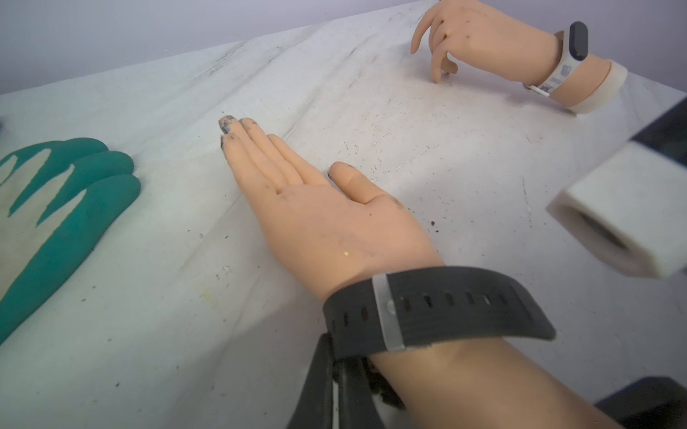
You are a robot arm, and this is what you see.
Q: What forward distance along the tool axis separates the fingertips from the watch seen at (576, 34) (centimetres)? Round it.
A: 21 cm forward.
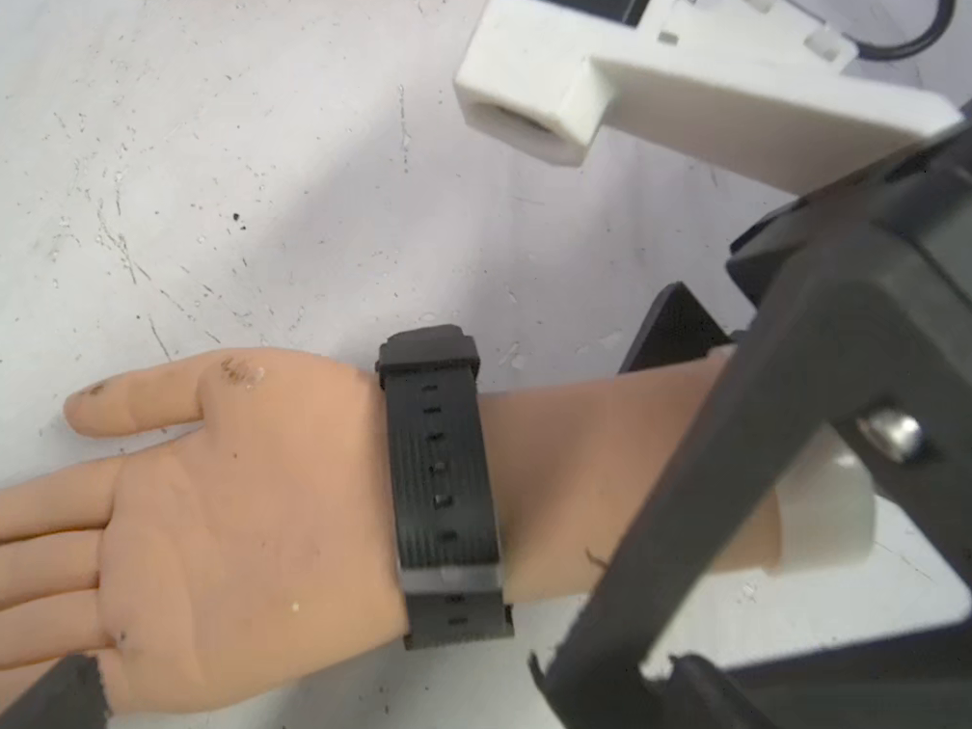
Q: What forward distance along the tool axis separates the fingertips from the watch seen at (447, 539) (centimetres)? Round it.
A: 5 cm forward.
